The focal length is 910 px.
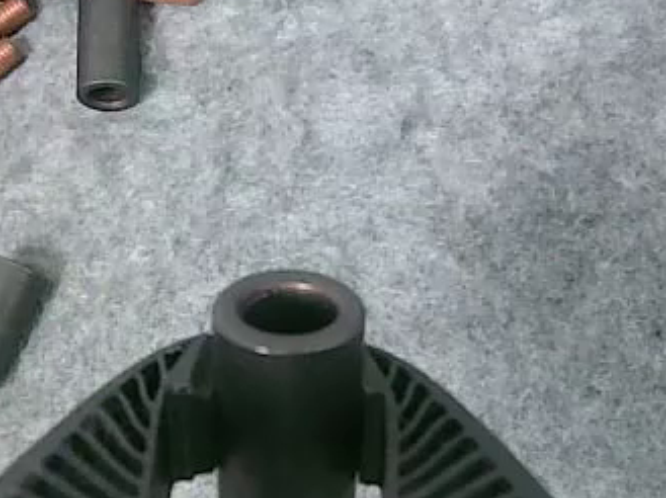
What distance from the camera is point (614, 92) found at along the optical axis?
0.750 feet

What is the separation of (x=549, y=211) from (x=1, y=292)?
0.480 feet

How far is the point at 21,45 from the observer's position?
0.944ft

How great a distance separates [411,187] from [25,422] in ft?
0.400

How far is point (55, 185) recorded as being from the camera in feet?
0.883

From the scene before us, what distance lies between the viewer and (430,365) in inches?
8.75

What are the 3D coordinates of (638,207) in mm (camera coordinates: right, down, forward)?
(73, -10, 219)

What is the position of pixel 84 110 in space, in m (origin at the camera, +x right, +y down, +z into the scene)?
(-0.075, -0.042, 0.274)

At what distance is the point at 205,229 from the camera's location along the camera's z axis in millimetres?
250

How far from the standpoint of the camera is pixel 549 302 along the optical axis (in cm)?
21.9

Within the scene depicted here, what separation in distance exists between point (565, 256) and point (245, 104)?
0.099m

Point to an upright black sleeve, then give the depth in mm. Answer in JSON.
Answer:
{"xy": [286, 430], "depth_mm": 119}

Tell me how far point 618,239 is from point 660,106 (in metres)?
0.036

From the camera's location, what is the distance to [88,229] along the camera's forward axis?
0.857 feet

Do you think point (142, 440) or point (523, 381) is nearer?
point (142, 440)

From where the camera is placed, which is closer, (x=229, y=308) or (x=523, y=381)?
(x=229, y=308)

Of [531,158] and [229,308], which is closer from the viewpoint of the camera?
[229,308]

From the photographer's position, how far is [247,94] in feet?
0.850
